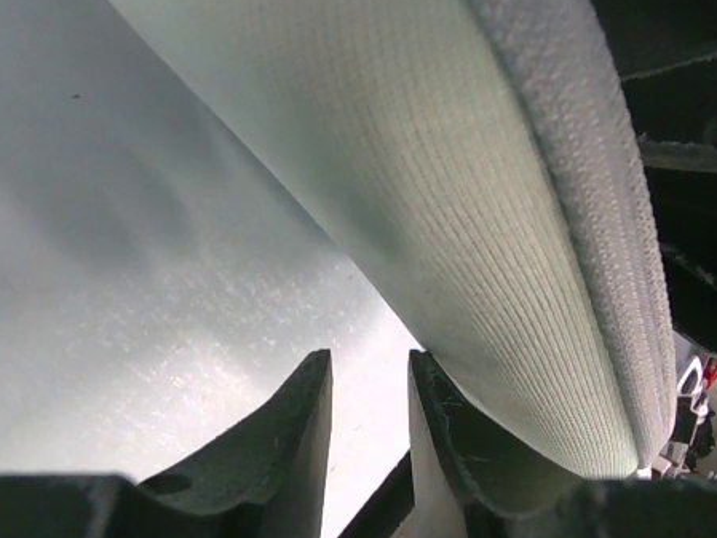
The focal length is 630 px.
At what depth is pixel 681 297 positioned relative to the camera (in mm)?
113

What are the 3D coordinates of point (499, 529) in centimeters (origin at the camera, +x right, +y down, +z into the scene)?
(1.1, 2.0, 4.7)

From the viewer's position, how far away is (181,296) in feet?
0.505

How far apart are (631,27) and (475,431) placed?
75mm

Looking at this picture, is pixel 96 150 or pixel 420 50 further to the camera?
pixel 96 150

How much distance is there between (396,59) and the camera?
76 millimetres

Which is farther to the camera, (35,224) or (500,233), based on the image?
(35,224)

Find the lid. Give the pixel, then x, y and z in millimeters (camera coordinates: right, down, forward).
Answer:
[385,128], at (4, -19, 85)

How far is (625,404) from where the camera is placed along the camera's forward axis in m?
0.107

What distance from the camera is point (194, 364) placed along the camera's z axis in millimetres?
166

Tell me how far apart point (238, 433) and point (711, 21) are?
0.099 m

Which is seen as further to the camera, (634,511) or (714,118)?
(714,118)

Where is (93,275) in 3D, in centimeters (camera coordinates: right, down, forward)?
(-5.6, 0.1, 13.4)

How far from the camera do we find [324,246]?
0.607 feet

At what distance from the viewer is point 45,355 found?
134mm

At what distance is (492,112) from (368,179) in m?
0.025

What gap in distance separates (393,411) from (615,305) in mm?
176

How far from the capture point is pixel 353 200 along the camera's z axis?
0.338 feet
